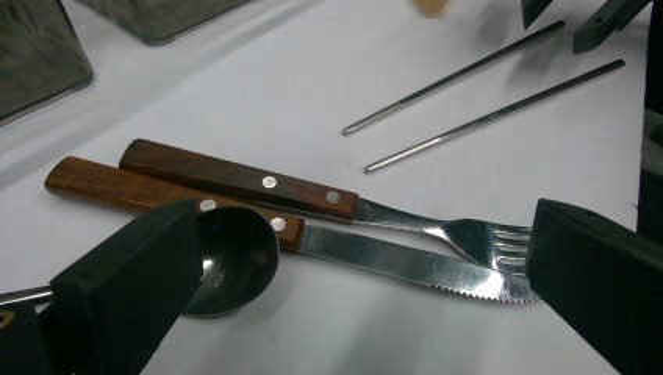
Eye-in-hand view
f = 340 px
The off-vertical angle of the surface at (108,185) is 81 degrees.
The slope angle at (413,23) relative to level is 0 degrees.
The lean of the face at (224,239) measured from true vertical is 63 degrees.
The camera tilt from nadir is 36 degrees.
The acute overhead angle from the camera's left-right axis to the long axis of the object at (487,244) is 8 degrees.
